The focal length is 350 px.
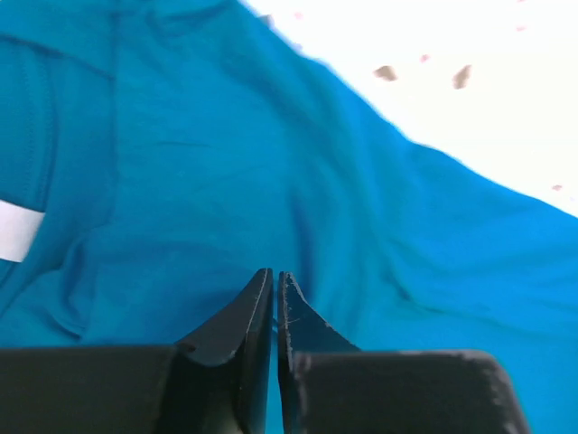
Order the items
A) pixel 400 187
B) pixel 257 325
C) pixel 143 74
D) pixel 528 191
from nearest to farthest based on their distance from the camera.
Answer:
pixel 257 325
pixel 143 74
pixel 400 187
pixel 528 191

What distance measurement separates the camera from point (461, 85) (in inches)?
9.27

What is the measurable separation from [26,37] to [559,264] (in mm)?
380

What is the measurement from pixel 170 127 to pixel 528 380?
344 millimetres

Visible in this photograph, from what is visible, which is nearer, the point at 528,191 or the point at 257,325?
the point at 257,325

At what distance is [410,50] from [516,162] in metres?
0.12

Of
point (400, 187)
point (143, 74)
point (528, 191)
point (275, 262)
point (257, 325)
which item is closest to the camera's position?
point (257, 325)

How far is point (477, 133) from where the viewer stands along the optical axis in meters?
0.25

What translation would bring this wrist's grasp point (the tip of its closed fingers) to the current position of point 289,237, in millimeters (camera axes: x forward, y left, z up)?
(62, -5, 14)

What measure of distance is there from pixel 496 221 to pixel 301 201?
157 mm

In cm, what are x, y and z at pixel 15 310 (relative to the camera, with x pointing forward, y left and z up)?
(16.8, 13.4, -4.4)

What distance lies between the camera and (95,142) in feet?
0.55

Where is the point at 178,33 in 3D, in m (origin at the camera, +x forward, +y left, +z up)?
(0.173, 0.058, 0.092)

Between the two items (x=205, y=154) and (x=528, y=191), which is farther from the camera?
(x=528, y=191)

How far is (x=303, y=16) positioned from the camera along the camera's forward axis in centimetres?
19.5

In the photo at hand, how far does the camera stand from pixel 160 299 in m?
0.19

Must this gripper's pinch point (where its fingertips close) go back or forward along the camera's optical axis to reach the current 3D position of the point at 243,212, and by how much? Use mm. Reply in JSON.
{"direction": "forward", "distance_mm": 50}

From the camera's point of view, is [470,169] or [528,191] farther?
[528,191]

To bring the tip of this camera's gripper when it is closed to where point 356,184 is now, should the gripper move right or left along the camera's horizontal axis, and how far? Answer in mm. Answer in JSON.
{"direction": "right", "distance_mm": 46}

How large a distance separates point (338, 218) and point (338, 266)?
0.101 ft

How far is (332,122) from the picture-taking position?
8.18 inches

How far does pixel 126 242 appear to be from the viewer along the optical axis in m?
0.18

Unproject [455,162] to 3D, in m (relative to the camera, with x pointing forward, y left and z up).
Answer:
(0.241, -0.111, 0.040)

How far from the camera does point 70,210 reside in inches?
6.64

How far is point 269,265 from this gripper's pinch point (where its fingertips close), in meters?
0.06

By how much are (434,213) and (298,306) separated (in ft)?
0.56

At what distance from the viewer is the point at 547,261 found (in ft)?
0.93
